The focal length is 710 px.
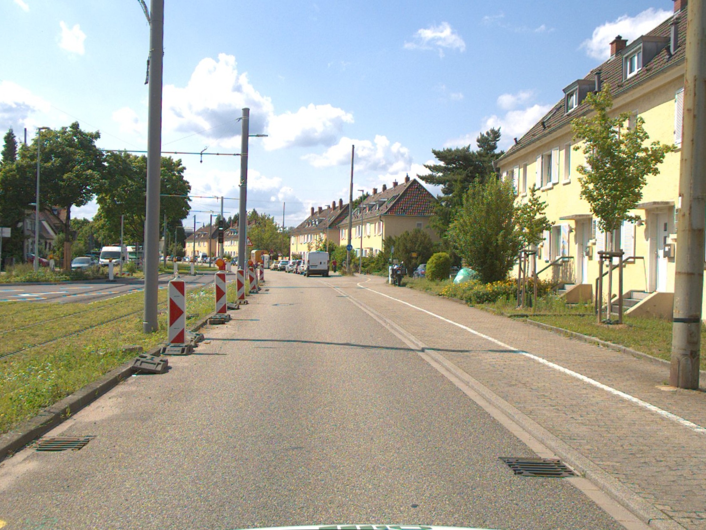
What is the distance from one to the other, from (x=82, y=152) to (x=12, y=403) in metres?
44.5

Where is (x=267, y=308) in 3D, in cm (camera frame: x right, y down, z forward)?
(-267, 130, 2211)

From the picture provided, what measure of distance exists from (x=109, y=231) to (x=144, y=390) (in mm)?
72098

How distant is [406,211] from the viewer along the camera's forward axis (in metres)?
77.4

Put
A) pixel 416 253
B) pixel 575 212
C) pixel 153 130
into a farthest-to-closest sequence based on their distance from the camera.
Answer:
1. pixel 416 253
2. pixel 575 212
3. pixel 153 130

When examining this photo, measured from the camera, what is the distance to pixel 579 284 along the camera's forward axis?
2426 centimetres

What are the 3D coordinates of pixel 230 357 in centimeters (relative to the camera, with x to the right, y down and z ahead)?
(-192, 138, 1115)

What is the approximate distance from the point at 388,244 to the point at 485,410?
216 ft

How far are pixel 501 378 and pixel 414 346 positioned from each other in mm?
3569

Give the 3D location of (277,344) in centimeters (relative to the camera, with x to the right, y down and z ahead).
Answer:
(-135, 136, 1280)

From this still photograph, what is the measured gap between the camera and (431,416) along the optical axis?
7.19m

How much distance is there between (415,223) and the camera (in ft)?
254

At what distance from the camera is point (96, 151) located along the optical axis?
4913 centimetres

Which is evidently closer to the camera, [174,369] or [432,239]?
[174,369]

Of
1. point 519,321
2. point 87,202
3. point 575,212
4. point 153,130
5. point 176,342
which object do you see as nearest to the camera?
point 176,342

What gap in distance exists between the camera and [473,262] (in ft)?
89.7

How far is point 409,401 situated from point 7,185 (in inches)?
1738

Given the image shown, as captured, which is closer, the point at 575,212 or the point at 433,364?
the point at 433,364

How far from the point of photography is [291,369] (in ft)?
32.1

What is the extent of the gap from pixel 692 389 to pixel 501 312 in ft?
39.1

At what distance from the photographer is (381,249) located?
77.4 meters

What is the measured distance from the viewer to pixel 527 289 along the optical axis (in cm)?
2605

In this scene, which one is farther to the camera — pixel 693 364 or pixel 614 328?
pixel 614 328
